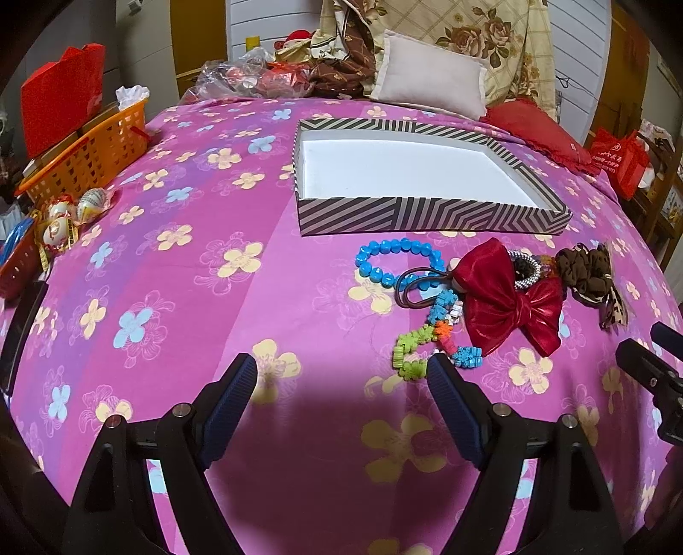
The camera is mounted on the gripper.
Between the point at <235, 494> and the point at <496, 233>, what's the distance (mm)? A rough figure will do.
307 millimetres
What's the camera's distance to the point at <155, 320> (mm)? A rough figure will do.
161 millimetres
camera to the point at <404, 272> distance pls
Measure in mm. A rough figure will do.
186 millimetres
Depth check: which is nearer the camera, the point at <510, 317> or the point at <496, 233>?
The point at <510, 317>
